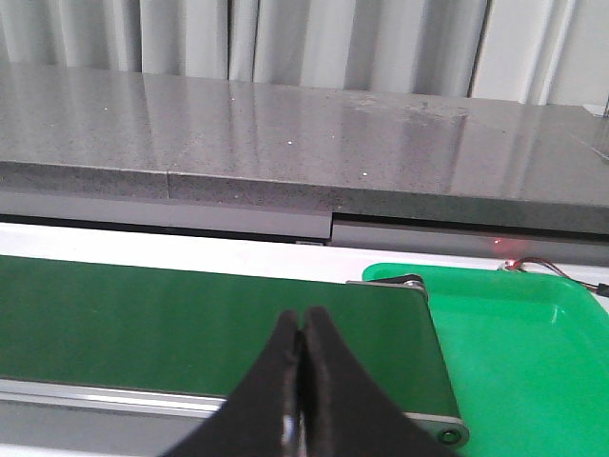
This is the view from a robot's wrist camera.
Compute the depth of the spot at pixel (606, 45) in camera coordinates. (Unit: inches)

42.8 in

Is the spot at pixel (546, 279) more distant from the camera than 50 in? (Y/N)

N

Depth ordering question: the spot at pixel (186, 34) in front of the spot at pixel (283, 144) relative to the camera? (Y/N)

N

